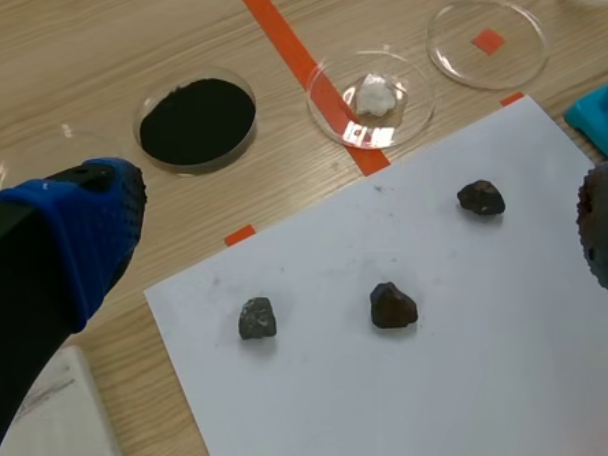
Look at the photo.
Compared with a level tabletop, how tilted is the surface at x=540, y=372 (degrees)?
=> Approximately 0 deg
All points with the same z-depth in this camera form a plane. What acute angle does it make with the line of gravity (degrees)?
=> Approximately 64 deg
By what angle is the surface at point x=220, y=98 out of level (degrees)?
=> Approximately 4 deg
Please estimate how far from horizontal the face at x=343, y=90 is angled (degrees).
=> Approximately 2 deg
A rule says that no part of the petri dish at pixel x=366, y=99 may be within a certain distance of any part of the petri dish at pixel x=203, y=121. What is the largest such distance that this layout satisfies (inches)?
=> Approximately 1.5 inches
